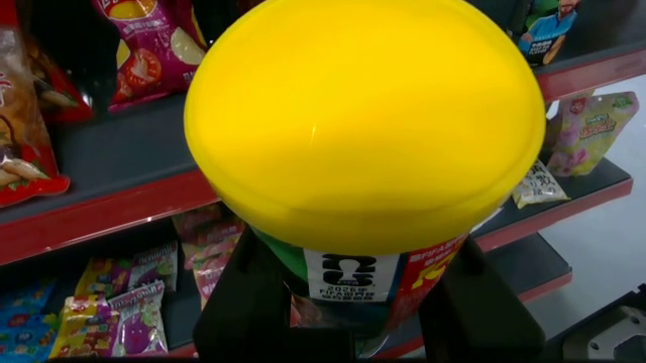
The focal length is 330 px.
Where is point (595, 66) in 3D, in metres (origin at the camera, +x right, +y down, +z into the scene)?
(0.375, -0.163, 0.443)

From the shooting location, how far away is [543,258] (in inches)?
45.55

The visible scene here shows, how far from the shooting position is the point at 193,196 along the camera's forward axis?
0.350m

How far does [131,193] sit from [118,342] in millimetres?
455

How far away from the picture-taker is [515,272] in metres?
1.129

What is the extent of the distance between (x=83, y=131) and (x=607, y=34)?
2.447ft

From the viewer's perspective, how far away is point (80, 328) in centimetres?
66.0

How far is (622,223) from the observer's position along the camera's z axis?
1441mm

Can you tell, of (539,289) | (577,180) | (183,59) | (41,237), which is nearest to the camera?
(41,237)

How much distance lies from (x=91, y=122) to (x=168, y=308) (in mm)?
410

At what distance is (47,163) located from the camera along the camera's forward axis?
0.347 metres

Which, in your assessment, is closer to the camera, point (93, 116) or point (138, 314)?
point (93, 116)

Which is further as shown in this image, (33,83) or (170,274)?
(170,274)

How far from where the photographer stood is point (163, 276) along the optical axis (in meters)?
0.704

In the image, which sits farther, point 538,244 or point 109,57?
point 538,244

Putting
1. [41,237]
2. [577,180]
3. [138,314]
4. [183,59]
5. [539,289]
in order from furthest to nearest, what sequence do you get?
1. [539,289]
2. [577,180]
3. [138,314]
4. [183,59]
5. [41,237]

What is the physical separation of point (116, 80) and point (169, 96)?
3.63 inches

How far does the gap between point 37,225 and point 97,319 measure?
0.439 m

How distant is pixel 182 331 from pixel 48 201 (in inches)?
16.15

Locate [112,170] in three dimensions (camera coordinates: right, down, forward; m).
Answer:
(-0.223, -0.016, 0.356)

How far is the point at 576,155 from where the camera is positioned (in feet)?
2.675

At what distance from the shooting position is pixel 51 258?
2.530 ft

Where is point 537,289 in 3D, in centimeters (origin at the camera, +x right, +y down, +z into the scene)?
(74.1, 35.5, 110.7)
